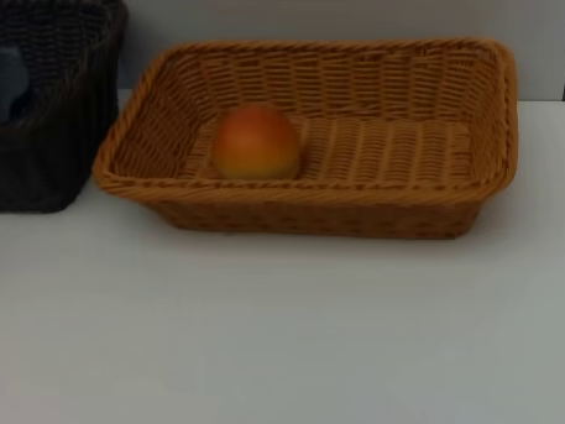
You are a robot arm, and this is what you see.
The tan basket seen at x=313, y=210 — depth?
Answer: roughly 536mm
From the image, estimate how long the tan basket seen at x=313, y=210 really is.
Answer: roughly 300mm
